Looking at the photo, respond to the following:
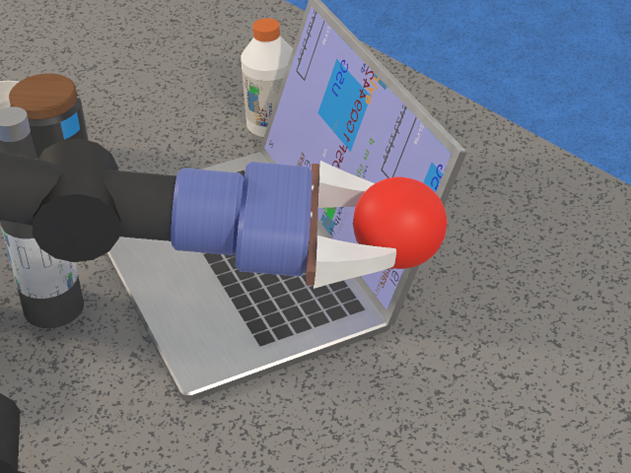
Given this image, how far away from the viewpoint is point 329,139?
4.258 ft

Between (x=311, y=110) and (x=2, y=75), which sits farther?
(x=2, y=75)

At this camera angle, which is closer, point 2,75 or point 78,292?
point 78,292

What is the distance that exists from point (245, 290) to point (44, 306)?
196mm

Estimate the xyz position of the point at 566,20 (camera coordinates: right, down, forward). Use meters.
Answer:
(0.613, -0.528, 3.071)

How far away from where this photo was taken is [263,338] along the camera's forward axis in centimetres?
119.4

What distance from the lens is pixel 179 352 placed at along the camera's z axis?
1.185 meters

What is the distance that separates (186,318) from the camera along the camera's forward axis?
122.0 centimetres

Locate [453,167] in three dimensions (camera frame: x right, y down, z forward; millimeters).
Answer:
(123, -62, 1120)

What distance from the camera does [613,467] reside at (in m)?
1.077

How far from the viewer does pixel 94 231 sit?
0.869 meters

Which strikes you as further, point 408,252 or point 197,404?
point 197,404

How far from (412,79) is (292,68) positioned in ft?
0.778

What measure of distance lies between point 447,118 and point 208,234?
67.1 cm

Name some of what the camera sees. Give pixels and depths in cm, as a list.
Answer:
- bottle (263, 73): 141.1 cm

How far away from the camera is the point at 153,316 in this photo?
122.4 centimetres

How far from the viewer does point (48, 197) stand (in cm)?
85.2

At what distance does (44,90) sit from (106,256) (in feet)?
0.680
